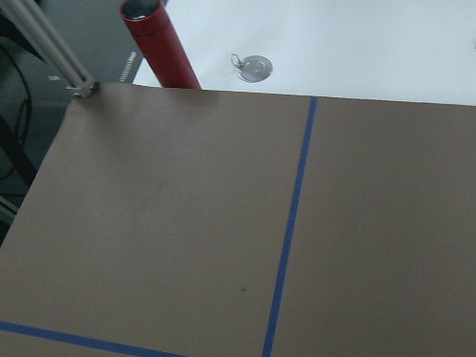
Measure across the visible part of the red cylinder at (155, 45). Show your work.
Real span ≈ 5.9 cm
Edge pixels: (141, 52), (177, 36)
Span in the image = √((177 - 141)² + (52 - 36)²) = 39 px
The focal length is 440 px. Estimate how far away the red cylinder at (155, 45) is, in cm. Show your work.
Depth = focal length × real span / span in the image = 440 × 5.9 / 39 = 66.6 cm
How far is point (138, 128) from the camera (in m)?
0.691
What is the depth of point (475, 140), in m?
0.612
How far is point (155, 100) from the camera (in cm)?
71.6
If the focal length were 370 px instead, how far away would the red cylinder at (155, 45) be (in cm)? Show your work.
Depth = focal length × real span / span in the image = 370 × 5.9 / 39 = 56.0 cm
